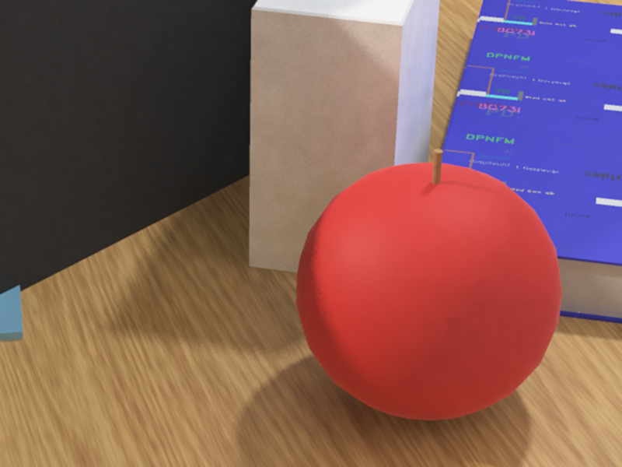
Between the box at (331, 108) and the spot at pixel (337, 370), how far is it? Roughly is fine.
10cm.
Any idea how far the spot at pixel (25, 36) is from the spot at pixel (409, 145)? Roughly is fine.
14cm.
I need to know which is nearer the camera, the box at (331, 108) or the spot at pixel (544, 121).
The box at (331, 108).
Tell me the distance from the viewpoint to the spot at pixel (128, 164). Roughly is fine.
57cm.
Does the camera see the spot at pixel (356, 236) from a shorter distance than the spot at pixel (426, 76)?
Yep.
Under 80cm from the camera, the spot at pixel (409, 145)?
Yep.
